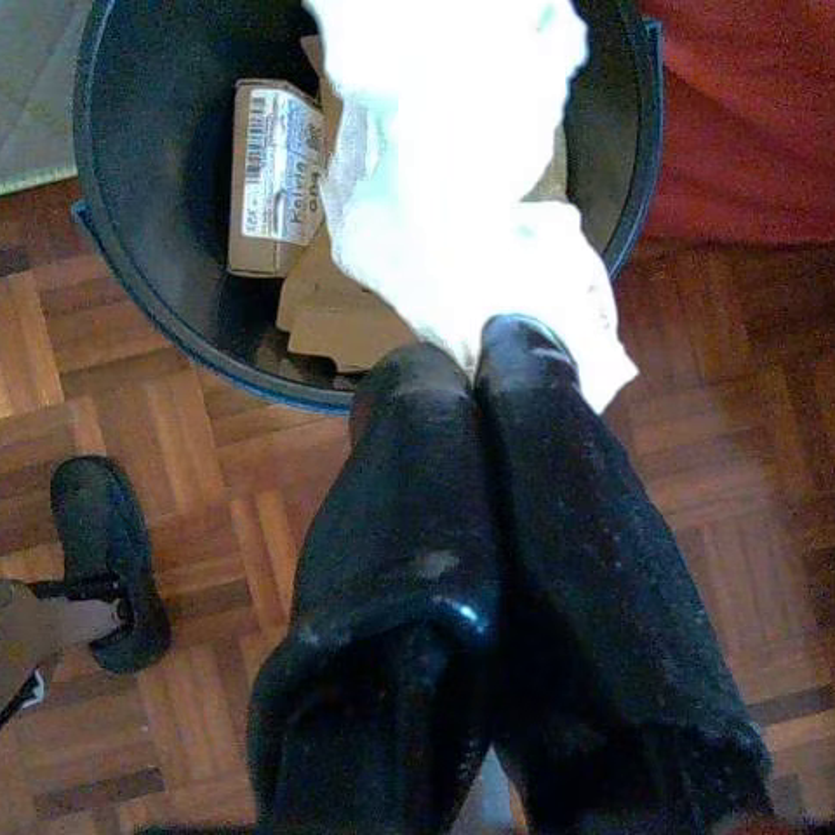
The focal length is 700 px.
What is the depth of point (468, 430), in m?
0.07
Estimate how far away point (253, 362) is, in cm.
37.9
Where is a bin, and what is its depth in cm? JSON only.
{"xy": [126, 193], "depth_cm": 37.5}
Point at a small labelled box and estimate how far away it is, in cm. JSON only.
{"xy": [275, 174], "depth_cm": 46.8}
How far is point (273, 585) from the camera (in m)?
0.64
